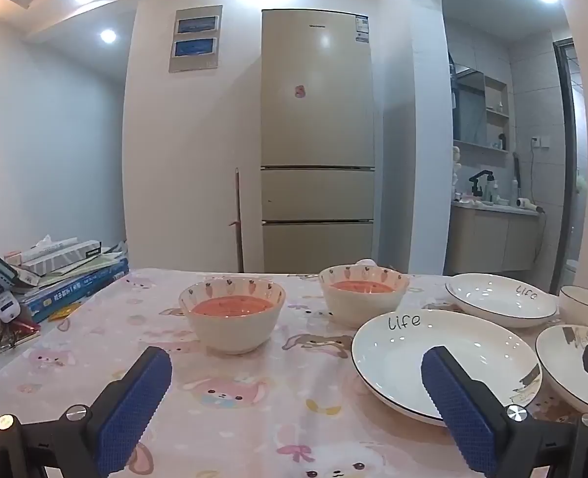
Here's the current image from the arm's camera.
(1) Would the spot at pixel (243,107) be farther from the viewpoint than the spot at pixel (141,350)? Write 1 for yes and 0 for no.
Solution: 1
(2) Would the spot at pixel (460,418) be farther from the viewpoint than the spot at pixel (553,275)? Write 1 for yes and 0 for no.
Solution: 0
(3) Would the spot at pixel (415,158) be farther from the viewpoint than the spot at pixel (264,77)? Write 1 for yes and 0 for no.
Solution: 1
(4) Camera-to-spot at pixel (279,18) range? Measure in feet. Number only.
Solution: 3.7
